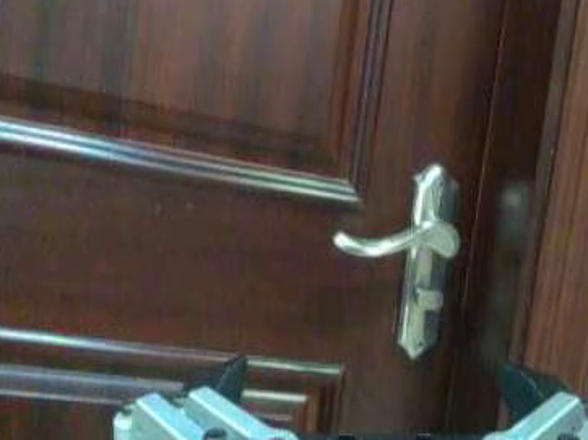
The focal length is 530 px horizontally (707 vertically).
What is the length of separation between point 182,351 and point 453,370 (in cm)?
29.0

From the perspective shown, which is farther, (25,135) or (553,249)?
(25,135)

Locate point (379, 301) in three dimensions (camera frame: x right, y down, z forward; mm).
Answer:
(94, 65, 568)

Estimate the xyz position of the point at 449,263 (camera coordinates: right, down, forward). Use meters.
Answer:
(0.168, 0.035, 0.556)

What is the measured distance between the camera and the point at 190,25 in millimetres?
512

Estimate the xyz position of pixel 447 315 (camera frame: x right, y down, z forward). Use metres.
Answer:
(0.170, 0.078, 0.568)

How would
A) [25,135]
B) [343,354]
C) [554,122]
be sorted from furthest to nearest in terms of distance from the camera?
[343,354]
[25,135]
[554,122]

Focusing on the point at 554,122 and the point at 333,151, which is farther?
the point at 333,151

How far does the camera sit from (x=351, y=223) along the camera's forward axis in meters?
0.55

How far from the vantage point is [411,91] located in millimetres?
536

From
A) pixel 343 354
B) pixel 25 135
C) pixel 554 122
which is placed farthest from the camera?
pixel 343 354

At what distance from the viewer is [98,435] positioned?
1.848 ft

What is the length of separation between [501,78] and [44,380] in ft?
1.67

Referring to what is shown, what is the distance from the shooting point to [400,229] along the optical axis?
559 mm

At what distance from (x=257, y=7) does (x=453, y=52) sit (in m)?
0.20

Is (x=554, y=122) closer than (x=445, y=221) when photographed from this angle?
Yes

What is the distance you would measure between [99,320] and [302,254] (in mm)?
205

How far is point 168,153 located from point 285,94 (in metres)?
0.12

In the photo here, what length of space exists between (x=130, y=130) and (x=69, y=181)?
0.07m

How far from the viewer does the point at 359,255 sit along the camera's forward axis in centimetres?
55.8

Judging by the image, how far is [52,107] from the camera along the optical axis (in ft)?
1.68

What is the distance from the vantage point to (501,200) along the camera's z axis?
1.668 ft

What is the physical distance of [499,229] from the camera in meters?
0.51
